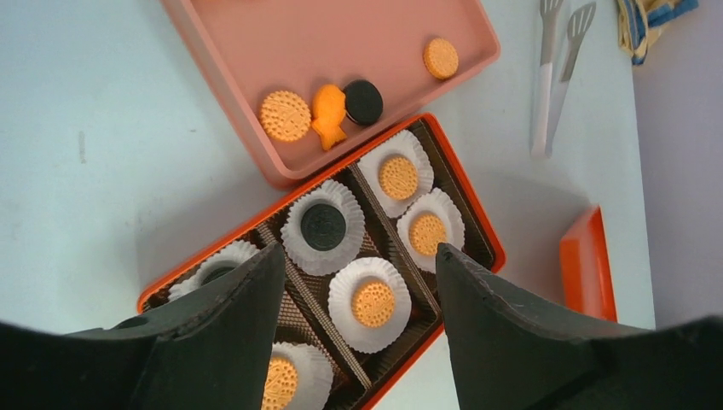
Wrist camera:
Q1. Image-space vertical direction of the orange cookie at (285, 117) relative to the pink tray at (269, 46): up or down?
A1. Down

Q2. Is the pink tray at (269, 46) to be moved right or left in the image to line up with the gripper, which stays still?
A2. Right

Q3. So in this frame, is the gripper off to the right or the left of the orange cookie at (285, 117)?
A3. Right

